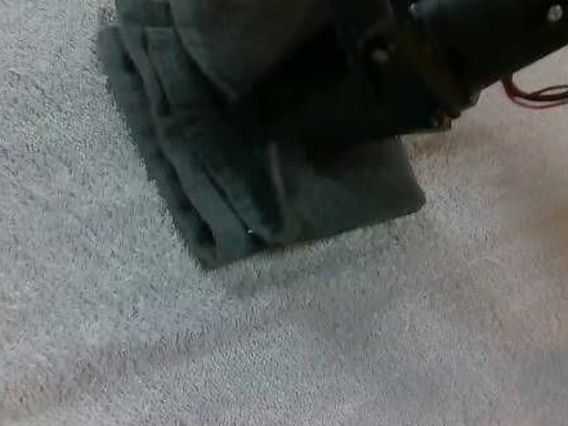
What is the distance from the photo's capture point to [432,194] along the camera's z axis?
16.61 inches

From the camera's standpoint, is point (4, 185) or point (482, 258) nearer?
point (4, 185)

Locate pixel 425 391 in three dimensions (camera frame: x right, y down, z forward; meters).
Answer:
(0.067, 0.084, 0.368)

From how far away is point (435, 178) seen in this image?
1.402 feet

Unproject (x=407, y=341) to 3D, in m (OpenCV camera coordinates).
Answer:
(0.059, 0.062, 0.375)

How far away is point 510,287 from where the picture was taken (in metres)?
0.429

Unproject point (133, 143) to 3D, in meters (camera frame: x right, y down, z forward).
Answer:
(-0.065, -0.030, 0.339)

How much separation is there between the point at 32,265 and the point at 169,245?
0.184 feet

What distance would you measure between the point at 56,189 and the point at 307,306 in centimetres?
11.9

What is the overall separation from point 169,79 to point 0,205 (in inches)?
4.14

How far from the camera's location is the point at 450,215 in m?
0.424

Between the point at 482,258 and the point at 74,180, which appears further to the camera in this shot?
the point at 482,258

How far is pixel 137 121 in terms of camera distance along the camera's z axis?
13.51 inches

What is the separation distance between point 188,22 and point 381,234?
0.138 m

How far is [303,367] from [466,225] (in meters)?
0.140

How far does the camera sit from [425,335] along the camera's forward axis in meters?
0.382

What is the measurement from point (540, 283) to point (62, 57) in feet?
0.927

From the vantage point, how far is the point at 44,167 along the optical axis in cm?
30.4

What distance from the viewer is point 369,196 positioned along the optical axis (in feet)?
1.306

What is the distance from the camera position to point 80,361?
285 millimetres
